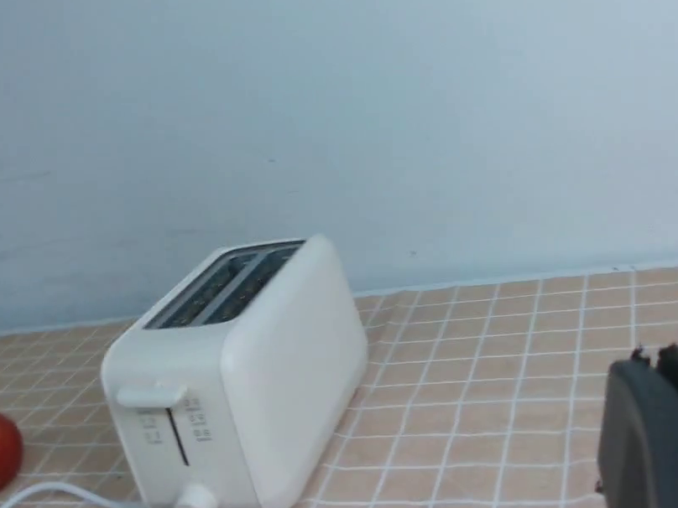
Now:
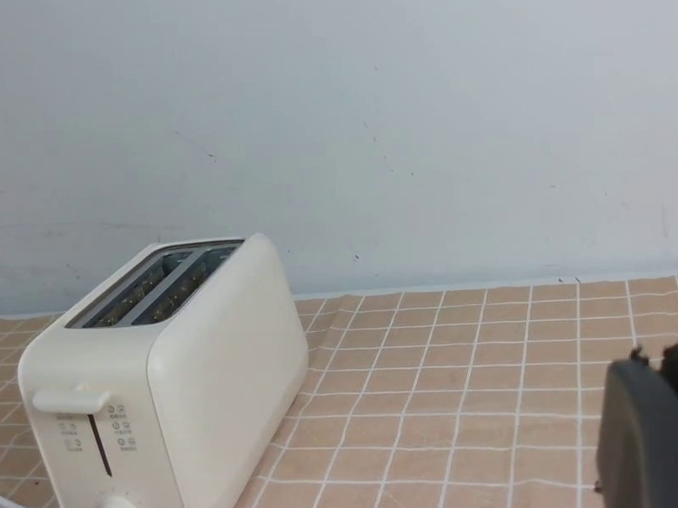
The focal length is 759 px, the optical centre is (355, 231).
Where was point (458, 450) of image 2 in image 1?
[514, 434]
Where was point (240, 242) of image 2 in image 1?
[301, 243]
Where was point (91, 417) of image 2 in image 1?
[168, 410]
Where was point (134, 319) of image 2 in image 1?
[206, 319]
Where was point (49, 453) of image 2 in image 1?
[133, 445]
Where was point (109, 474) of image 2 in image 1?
[186, 463]
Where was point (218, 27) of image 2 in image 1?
[268, 39]
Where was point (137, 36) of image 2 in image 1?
[193, 53]
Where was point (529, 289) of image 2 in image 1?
[583, 278]
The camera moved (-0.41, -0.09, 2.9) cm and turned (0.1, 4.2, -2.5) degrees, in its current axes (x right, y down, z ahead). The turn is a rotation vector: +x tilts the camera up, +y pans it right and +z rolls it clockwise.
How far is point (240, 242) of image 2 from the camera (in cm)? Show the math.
Same point in image 1: (301, 243)
Lens distortion: small
Corrected for the turn = (301, 243) rotated by (-0.1, -4.2, 2.5) degrees = (244, 241)
Parallax in x = 244 - 240 = 4 px, too small to triangulate
Depth by eye ≈ 64.8 cm
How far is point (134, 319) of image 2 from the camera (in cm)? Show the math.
Same point in image 1: (206, 319)
Lens distortion: small
Corrected for the turn = (206, 319) rotated by (-0.1, -4.2, 2.5) degrees = (143, 314)
Parallax in x = 143 - 134 = 9 px, too small to triangulate
Depth by eye ≈ 53.0 cm
